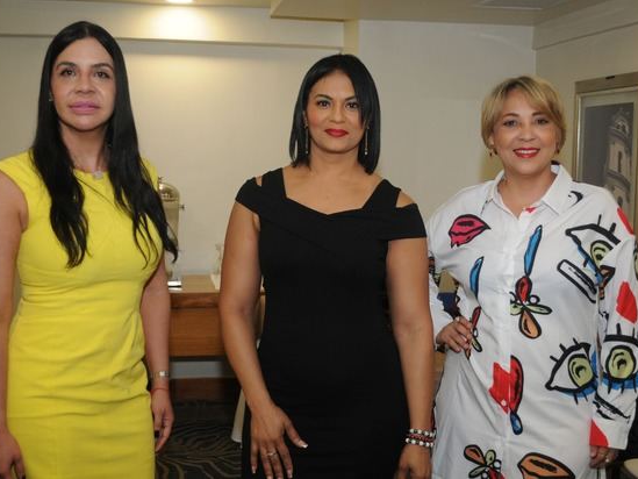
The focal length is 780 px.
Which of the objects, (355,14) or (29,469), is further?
(355,14)

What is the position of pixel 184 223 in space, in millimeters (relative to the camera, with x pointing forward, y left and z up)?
(4666, 810, 94)

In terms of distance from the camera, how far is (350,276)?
5.91 feet

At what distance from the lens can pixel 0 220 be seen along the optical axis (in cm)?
160

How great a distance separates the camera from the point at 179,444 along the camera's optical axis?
406 cm

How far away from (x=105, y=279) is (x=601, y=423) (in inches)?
47.1

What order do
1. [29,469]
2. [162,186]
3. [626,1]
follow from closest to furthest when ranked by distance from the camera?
[29,469], [626,1], [162,186]

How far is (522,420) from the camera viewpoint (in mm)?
1887

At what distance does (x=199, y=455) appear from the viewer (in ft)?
12.9

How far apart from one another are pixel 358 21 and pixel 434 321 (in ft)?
8.30

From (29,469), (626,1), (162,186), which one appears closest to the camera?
(29,469)

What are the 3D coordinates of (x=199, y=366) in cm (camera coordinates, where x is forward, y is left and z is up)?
(480, 74, -79)

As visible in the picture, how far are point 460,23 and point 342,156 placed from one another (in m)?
2.71

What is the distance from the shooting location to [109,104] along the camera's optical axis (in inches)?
71.7

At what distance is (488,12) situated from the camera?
13.2ft

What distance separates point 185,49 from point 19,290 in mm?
1681

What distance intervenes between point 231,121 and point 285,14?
743mm

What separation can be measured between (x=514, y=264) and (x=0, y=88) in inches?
139

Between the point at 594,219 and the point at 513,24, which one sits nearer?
the point at 594,219

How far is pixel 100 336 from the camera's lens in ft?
5.65

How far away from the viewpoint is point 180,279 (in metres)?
4.47

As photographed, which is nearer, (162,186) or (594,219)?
(594,219)

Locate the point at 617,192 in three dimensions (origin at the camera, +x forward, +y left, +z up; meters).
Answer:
(3.67, -1.40, 0.22)
